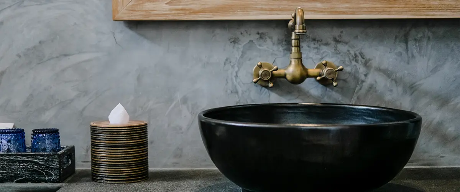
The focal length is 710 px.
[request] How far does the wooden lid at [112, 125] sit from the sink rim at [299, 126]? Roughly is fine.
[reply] ~0.5 m
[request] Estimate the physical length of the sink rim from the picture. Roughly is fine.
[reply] ~0.4 m
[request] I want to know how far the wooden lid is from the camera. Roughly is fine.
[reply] ~1.6 m
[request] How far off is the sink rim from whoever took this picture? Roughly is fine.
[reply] ~1.3 m
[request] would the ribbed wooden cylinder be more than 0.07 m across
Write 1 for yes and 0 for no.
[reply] 1
